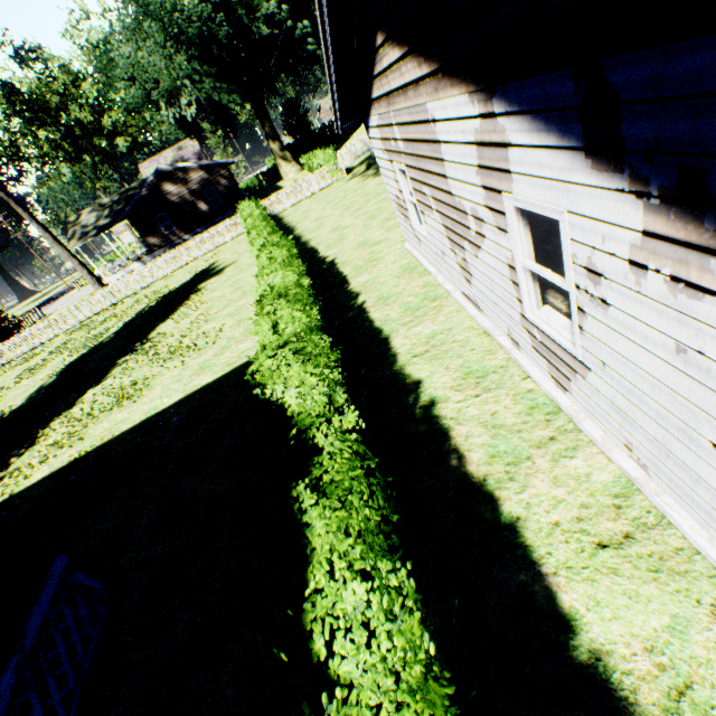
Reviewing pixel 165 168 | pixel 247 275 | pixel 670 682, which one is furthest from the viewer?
pixel 165 168

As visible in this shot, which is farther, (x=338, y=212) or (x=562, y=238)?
(x=338, y=212)

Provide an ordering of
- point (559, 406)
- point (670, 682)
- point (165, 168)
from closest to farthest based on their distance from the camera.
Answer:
point (670, 682)
point (559, 406)
point (165, 168)

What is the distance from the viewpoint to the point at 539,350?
4621 mm

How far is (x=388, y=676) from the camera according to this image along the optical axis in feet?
6.06

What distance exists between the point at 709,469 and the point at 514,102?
313 centimetres

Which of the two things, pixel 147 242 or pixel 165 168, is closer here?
pixel 165 168

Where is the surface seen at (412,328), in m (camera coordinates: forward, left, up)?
(7.47, -1.13, 0.62)

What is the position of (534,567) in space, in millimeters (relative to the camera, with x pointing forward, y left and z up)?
(3410, -1678, -1998)

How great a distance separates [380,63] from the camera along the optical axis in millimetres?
5648

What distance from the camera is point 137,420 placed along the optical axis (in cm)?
963

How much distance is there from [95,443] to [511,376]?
10.4 metres

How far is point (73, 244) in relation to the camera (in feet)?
104

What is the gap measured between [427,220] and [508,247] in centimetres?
342

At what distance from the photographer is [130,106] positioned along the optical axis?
35.6 metres

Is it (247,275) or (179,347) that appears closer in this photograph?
(179,347)

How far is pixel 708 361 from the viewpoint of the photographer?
7.11ft

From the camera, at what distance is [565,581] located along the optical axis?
3.24 m

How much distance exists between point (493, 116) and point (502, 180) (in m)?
0.58

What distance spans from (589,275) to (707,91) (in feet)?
4.95

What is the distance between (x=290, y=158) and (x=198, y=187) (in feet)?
43.5

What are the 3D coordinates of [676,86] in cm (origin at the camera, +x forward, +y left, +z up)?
(166, -147, 126)

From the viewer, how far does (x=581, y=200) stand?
262 cm
